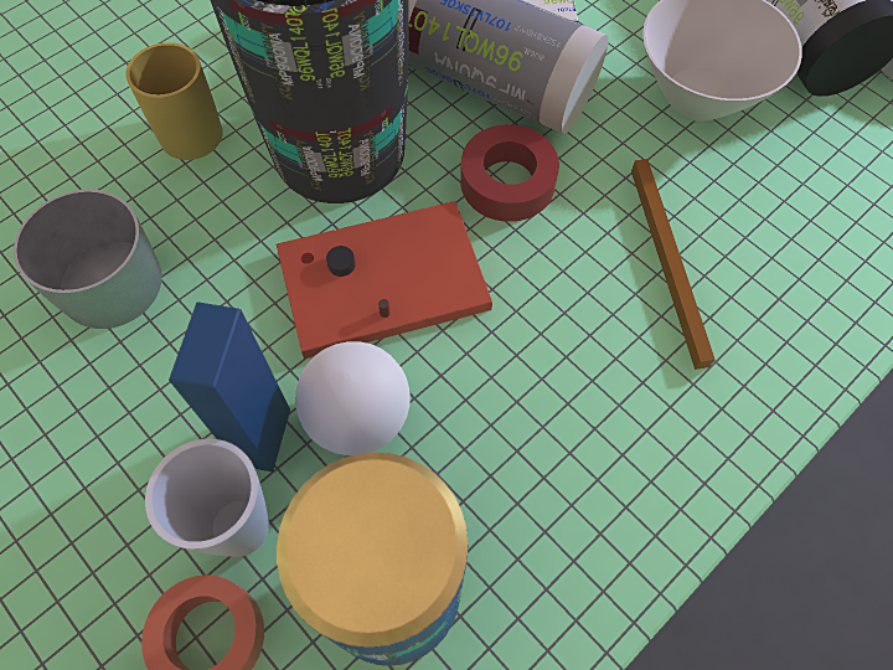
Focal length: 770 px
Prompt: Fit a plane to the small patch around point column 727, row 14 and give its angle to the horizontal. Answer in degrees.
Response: Around 63°.

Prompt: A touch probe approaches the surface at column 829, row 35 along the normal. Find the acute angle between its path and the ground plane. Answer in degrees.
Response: Around 37°.

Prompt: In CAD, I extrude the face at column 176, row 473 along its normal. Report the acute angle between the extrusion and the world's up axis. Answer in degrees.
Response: Around 84°.

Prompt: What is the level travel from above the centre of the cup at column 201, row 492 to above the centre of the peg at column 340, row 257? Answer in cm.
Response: Around 15 cm.

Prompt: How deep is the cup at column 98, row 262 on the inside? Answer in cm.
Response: Around 4 cm.

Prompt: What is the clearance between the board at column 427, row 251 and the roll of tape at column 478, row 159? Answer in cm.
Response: Around 1 cm.

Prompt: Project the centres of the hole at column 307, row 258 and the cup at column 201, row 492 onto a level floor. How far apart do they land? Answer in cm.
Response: Around 15 cm.

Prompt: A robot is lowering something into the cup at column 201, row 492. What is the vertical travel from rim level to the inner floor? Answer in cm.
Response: Around 6 cm.

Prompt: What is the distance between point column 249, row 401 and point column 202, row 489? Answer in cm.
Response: Around 6 cm.

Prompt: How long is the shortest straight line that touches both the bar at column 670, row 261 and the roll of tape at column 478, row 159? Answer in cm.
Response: Around 5 cm.

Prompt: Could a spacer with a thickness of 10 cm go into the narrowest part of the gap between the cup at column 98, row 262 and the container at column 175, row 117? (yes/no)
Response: No.

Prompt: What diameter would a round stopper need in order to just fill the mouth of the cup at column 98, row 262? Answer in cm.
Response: Around 6 cm.

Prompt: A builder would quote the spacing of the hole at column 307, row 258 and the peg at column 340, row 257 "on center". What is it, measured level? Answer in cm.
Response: Around 2 cm.

